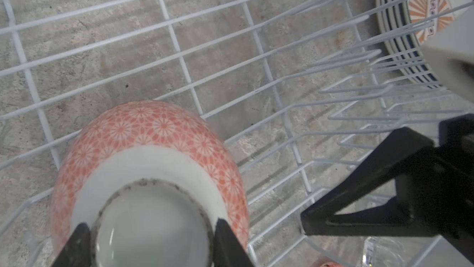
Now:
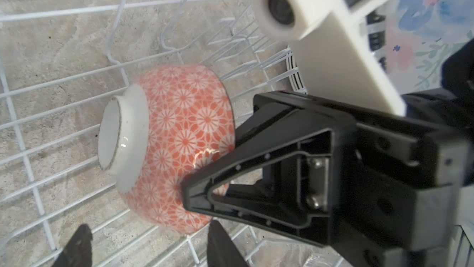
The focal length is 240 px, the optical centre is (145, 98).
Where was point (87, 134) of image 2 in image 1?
[116, 84]
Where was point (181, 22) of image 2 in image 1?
out of view
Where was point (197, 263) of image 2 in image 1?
hidden
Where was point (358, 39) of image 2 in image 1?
out of view
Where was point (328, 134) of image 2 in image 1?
moved
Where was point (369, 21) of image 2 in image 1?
out of view
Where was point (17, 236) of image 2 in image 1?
[38, 200]
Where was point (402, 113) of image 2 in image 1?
out of view
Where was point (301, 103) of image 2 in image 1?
moved
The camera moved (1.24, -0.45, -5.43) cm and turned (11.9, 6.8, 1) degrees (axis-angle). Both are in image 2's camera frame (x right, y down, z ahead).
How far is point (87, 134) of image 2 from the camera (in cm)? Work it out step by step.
Match in image 1: (116, 84)
Lens distortion: small
Corrected for the turn = (116, 84) rotated by (-11.9, -6.8, -1) degrees = (86, 135)
Shift in x = 86 - 87 = -1 px, too small to triangulate
Depth by eye ≈ 24.5 cm
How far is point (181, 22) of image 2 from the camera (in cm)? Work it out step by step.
Match in image 1: out of view, so can't triangulate
Depth by eye ≈ 35.1 cm
